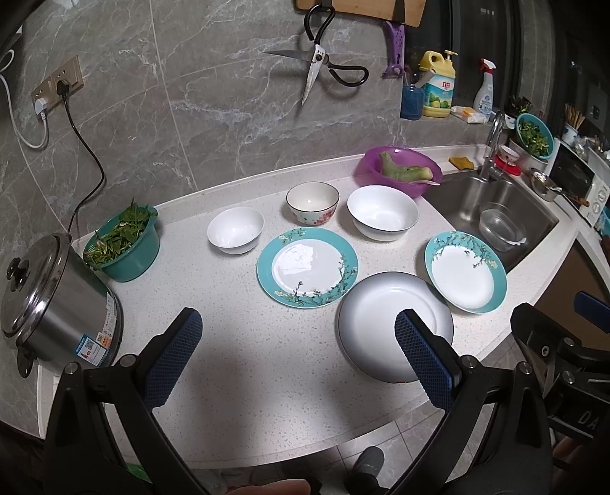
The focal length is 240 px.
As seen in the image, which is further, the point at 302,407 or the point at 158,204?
the point at 158,204

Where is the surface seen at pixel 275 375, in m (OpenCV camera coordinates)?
(-0.038, 0.214, 0.343)

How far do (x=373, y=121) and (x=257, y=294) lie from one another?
0.584m

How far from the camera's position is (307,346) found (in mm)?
376

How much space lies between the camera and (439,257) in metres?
0.465

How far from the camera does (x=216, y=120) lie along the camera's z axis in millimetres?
482

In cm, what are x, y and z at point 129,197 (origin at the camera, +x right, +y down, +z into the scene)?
(-46.0, -12.7, 51.4)

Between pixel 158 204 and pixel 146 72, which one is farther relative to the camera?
pixel 158 204

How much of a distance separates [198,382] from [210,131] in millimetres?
538

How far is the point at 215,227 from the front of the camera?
0.525 metres

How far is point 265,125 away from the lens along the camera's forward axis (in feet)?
1.757

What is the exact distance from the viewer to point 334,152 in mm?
657

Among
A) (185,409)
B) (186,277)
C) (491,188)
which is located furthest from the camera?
(491,188)

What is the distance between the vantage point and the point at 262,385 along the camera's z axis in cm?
33.1

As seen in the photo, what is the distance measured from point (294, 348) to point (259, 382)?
3.31 inches

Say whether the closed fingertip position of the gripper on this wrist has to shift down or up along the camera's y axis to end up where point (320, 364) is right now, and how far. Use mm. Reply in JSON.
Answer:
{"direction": "down", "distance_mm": 163}

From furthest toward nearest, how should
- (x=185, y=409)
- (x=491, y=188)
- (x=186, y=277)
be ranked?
1. (x=491, y=188)
2. (x=186, y=277)
3. (x=185, y=409)

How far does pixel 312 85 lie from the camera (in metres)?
0.459

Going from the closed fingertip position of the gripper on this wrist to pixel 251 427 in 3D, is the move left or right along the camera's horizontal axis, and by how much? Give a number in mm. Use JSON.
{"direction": "left", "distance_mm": 73}

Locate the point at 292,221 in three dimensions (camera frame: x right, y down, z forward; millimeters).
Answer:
(-15, -55, 583)

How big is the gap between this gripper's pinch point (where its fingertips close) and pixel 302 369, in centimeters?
27.6

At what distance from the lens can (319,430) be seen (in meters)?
0.274

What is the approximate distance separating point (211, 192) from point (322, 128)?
0.350 metres

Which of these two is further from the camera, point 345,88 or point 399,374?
point 345,88

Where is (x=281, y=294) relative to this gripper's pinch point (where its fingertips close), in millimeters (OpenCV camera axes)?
(-32, 61, 309)

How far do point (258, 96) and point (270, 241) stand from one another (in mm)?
354

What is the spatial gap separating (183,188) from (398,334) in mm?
619
